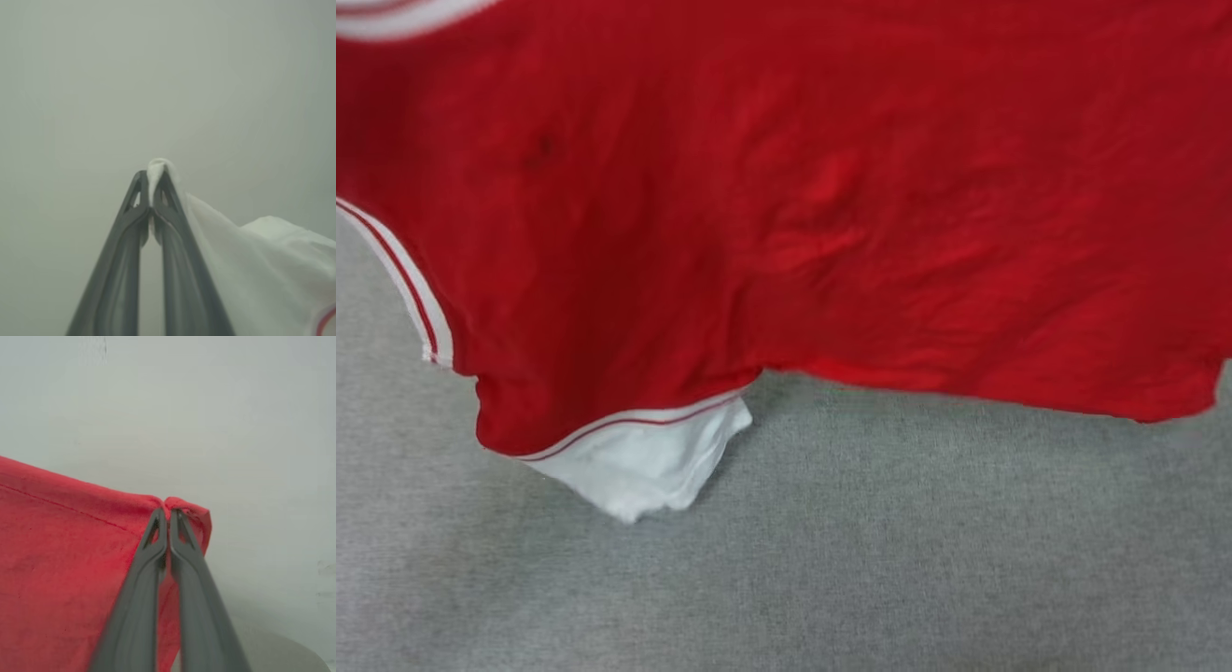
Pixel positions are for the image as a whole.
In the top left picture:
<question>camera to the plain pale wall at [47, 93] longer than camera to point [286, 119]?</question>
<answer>no</answer>
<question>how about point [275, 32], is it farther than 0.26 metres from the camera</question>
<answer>yes</answer>
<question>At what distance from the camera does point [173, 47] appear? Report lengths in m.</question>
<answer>0.469 metres</answer>
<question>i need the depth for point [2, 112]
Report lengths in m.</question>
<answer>0.442 metres</answer>
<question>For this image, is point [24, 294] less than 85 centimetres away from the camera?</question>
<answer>yes</answer>
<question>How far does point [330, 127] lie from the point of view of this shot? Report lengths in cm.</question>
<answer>54.5 centimetres</answer>
